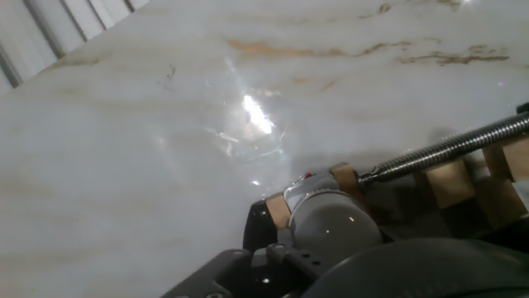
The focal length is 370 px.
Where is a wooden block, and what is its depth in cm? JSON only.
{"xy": [443, 182], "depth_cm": 27.8}
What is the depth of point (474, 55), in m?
0.307
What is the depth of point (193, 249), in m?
0.311
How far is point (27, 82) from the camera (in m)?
0.315
